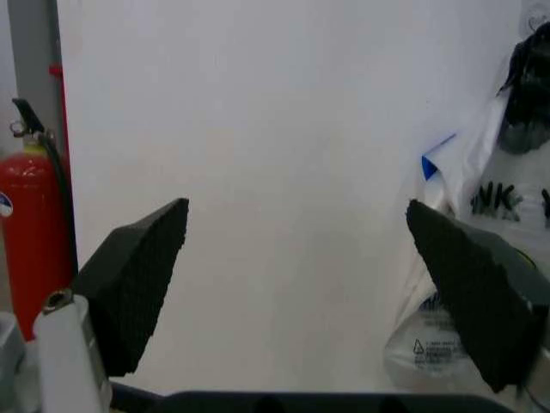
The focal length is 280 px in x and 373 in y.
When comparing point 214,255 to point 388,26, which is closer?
point 388,26

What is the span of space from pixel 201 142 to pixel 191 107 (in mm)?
49

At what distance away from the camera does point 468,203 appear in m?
0.372

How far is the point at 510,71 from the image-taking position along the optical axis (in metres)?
0.394

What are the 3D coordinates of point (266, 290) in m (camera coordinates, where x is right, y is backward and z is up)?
(-0.014, -0.529, -0.115)

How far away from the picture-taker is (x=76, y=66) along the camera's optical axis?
520 mm

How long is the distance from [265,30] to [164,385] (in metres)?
0.573

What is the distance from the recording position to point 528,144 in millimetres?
405

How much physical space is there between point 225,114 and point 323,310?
31.9 cm

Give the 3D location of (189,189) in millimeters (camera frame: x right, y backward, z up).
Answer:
(-159, -523, 28)

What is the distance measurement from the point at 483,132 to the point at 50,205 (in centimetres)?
77.8

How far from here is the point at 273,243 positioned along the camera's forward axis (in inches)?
20.17

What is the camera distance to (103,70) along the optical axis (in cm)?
51.3

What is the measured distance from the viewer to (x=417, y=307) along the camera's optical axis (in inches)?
17.48

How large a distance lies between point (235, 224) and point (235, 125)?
0.135 metres

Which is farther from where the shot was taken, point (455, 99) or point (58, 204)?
point (58, 204)

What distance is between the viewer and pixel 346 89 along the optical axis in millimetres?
452

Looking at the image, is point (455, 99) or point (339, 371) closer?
point (455, 99)

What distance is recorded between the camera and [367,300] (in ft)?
1.641

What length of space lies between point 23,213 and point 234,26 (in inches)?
19.98

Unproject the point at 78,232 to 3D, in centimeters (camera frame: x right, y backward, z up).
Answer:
(-41.1, -57.9, -3.6)
